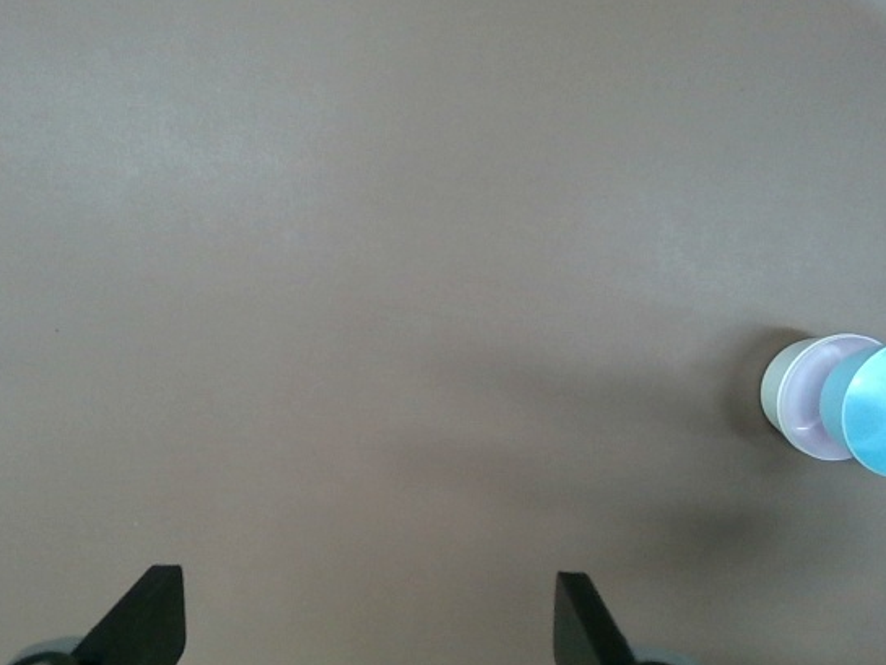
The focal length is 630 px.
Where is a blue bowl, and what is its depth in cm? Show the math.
Pixel: (880, 431)
Edge pixels: (872, 350), (872, 470)
Apparent size = 470 − 350 = 120 px
True size ≈ 9.9 cm
Depth = focal length × true size / apparent size = 630 × 9.9 / 120 = 52.0 cm
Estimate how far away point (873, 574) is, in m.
0.664
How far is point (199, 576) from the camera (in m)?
0.614
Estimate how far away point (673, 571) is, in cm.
64.9
